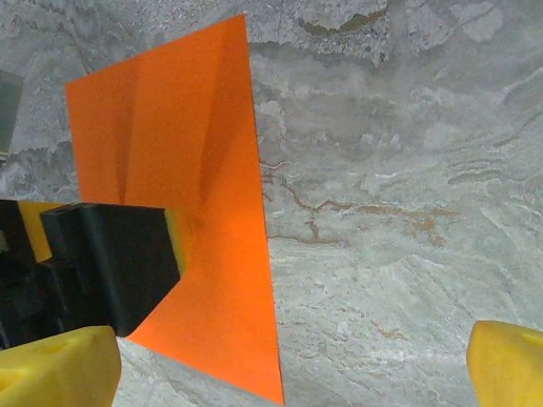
Query: Would the hand remain short of the orange paper located at [163, 125] following a 0.4 meters forward move along its axis?
Result: No
Query: The orange paper located at [163, 125], left of the hand or right of it?
Result: Left
